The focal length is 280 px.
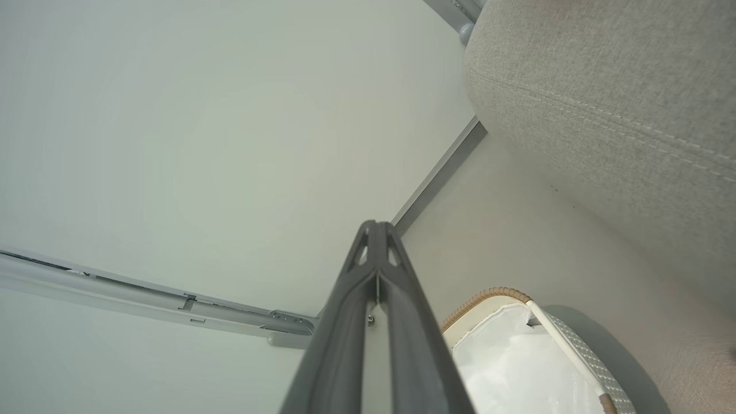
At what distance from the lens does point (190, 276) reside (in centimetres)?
79.8

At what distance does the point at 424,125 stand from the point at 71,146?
0.735 meters

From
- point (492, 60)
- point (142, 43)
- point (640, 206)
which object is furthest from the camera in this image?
point (142, 43)

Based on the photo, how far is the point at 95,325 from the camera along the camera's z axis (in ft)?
2.198

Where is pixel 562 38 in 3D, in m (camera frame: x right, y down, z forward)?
(0.146, -0.145, 0.211)

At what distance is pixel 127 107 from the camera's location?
53.0cm

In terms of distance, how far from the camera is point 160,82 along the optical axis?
0.521m

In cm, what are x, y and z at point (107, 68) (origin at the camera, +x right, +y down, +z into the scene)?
(-46.5, -28.5, 48.7)

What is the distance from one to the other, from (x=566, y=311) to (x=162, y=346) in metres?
0.886

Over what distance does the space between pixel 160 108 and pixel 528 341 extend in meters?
0.754

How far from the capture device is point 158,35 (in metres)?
0.479

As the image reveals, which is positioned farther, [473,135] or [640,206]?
[473,135]

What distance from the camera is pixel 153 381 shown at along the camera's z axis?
677 millimetres

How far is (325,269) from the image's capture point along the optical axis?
88.8 cm

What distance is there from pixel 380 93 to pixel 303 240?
42.9 cm

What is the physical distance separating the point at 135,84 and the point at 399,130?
0.526 metres

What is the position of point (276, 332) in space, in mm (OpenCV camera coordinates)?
(-279, 311, 860)

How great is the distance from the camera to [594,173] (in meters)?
0.204

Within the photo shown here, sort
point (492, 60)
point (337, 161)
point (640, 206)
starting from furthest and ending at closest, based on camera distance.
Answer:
1. point (337, 161)
2. point (492, 60)
3. point (640, 206)

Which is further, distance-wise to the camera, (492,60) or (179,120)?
(179,120)

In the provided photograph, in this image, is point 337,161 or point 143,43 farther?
point 337,161

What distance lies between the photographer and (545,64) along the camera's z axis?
22.5cm

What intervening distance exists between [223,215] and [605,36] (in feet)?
2.447
